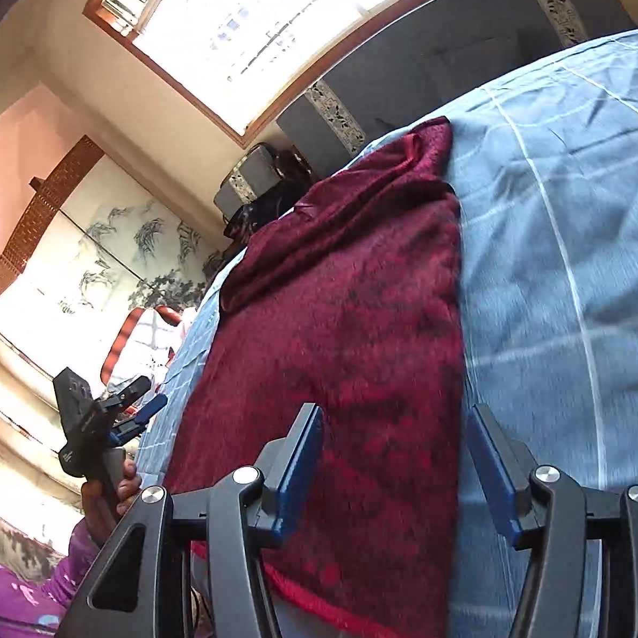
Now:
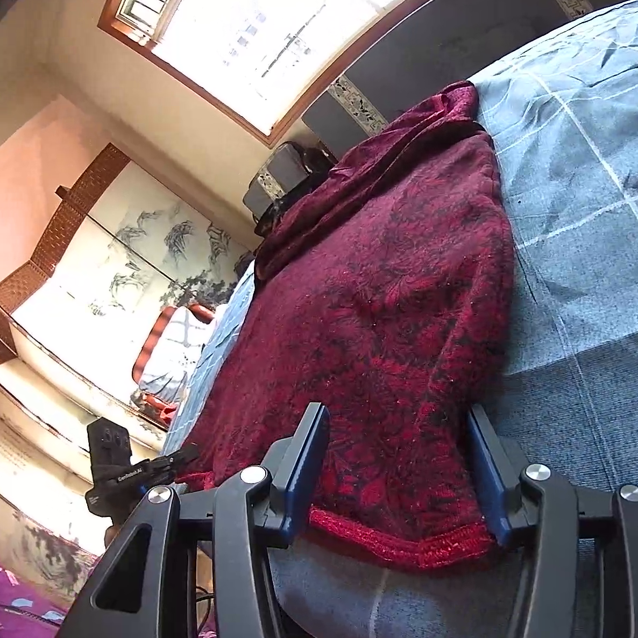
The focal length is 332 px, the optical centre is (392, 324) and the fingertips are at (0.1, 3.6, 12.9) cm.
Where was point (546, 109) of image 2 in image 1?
[520, 182]
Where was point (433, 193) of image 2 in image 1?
[392, 276]
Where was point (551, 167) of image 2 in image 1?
[513, 266]
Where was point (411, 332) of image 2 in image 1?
[363, 442]
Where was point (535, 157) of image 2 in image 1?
[500, 245]
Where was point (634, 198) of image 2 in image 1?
[591, 332]
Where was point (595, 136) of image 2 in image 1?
[566, 235]
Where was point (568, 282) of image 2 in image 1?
[507, 421]
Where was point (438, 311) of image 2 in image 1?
[388, 429]
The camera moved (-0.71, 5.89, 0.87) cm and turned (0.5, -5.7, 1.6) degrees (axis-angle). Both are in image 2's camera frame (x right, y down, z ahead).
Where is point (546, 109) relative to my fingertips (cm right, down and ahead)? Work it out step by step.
Same point in image 1: (520, 182)
Lens distortion: too large to triangulate
Depth: about 20.7 cm
Right of the camera: about 12.5 cm
Down from the camera: about -17.5 cm
Offset = (right, down, depth) - fingertips = (12.5, -17.5, 20.7) - (0.1, 3.6, 12.9) = (12.4, -21.1, 7.8) cm
Would closing now pinch that exact spot? no
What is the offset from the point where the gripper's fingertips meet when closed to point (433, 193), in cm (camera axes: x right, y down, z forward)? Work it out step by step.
Same point in image 1: (392, 276)
Lens distortion: too large to triangulate
Depth: about 22.5 cm
Right of the camera: about 2.9 cm
Down from the camera: about -9.4 cm
Offset = (right, down, depth) - fingertips = (2.9, -9.4, 22.5) - (0.1, 3.6, 12.9) = (2.8, -13.0, 9.6) cm
Would closing now pinch that exact spot? no
